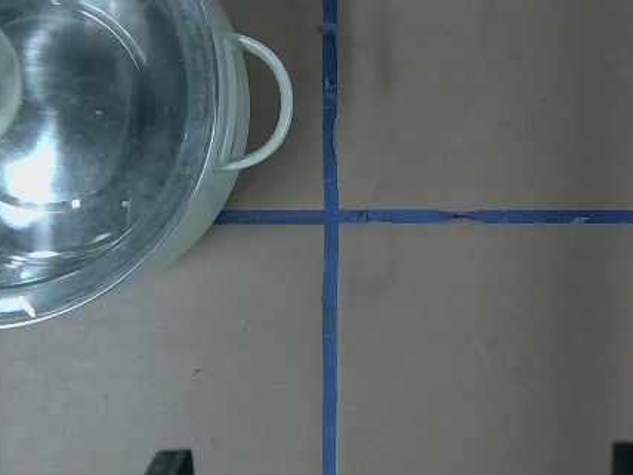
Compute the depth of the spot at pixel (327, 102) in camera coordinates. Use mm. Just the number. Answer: 472
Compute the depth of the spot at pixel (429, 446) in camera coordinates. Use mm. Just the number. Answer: 495
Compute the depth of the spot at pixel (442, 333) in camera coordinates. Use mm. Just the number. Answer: 487
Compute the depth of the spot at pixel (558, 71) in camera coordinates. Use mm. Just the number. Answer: 469
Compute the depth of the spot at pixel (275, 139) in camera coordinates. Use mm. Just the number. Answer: 356
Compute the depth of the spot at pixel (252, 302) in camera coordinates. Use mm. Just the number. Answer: 486
